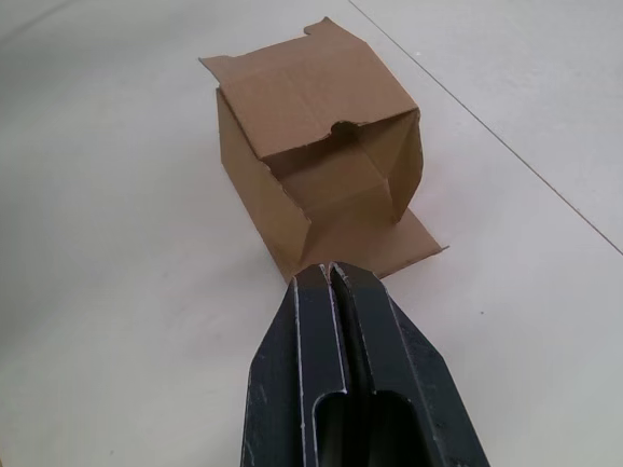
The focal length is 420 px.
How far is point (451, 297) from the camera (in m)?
0.249
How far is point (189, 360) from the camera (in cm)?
22.7
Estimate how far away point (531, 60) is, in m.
0.366
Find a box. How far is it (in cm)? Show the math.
Pixel: (320, 124)
Edge pixels: (235, 186), (418, 126)
Apparent size = √((418 - 235)² + (186 - 126)²) = 193 px
True size ≈ 11.8 cm
Distance = focal length × true size / apparent size = 420 × 11.8 / 193 = 25.7 cm
